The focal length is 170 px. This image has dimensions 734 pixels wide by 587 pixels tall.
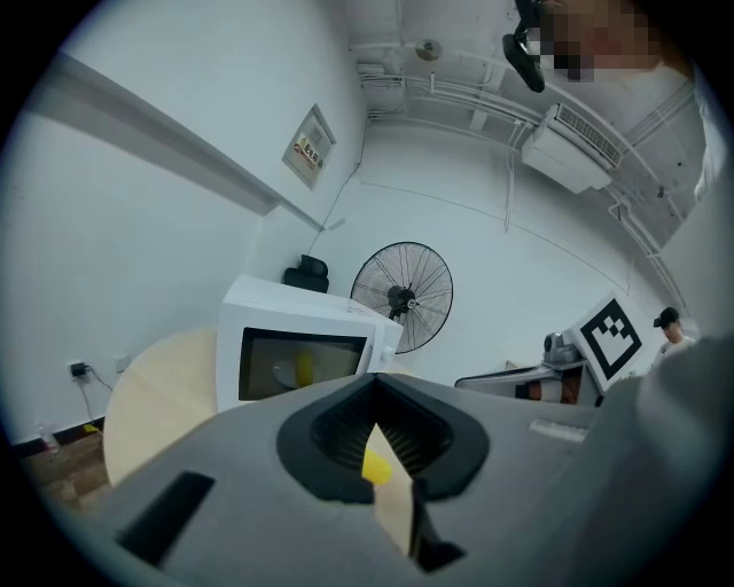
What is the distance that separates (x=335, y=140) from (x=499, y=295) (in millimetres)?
2174

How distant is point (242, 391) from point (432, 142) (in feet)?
8.388

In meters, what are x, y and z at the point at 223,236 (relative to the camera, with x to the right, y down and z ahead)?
(-0.916, -0.331, 0.852)

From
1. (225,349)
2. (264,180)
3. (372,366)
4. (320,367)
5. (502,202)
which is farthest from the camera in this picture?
(502,202)

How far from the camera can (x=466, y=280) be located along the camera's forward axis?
1.568m

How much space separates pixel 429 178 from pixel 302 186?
4.303ft

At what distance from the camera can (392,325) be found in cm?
46.7

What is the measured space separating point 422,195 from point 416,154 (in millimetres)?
566

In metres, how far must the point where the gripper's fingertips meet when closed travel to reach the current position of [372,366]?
0.351

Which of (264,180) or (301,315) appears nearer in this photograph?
(301,315)

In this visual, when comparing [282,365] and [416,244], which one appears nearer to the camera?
[282,365]

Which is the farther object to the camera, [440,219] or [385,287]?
[440,219]

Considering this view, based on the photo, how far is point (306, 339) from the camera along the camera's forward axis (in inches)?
12.79

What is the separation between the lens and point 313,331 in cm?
32.7

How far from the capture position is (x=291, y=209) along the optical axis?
1235 mm

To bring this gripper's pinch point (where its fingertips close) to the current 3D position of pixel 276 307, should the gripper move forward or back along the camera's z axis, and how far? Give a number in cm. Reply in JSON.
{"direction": "forward", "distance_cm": 17.8}

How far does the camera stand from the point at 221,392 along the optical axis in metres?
0.235

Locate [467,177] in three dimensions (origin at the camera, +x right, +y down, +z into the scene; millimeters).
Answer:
(1049, -1246, 1563)

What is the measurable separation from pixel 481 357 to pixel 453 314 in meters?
0.548

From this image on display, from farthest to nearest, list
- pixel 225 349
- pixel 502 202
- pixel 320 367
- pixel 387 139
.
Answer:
pixel 387 139 → pixel 502 202 → pixel 320 367 → pixel 225 349

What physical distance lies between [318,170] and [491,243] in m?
1.786

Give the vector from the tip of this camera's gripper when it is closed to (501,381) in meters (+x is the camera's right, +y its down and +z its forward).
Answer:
(0.109, 0.029, 0.014)

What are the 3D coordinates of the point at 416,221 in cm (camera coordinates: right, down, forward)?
(45.5, -69.2, 165.2)

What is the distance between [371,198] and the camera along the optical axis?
172.6 centimetres

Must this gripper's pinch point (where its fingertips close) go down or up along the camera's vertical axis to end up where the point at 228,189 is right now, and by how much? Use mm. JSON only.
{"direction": "up", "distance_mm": 653}

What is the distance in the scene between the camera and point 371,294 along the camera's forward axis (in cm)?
111.9

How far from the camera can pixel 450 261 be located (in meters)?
1.596
